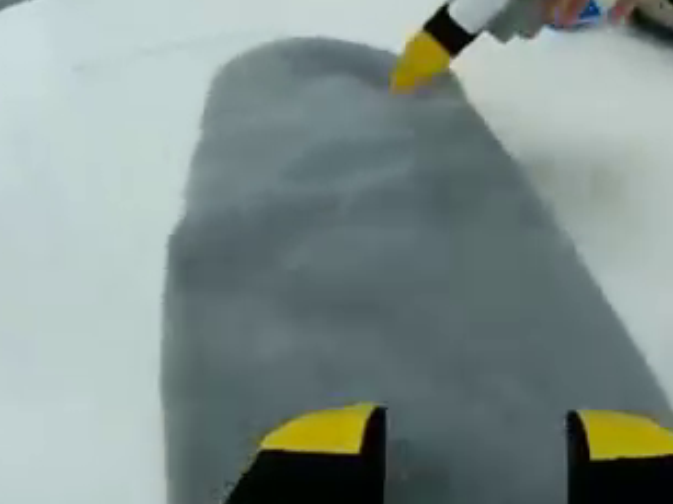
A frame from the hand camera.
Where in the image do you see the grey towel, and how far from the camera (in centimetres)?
(362,299), 19.6 cm
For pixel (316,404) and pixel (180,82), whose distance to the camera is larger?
When pixel (316,404) and pixel (180,82) are compared by camera distance, the farther is pixel (180,82).
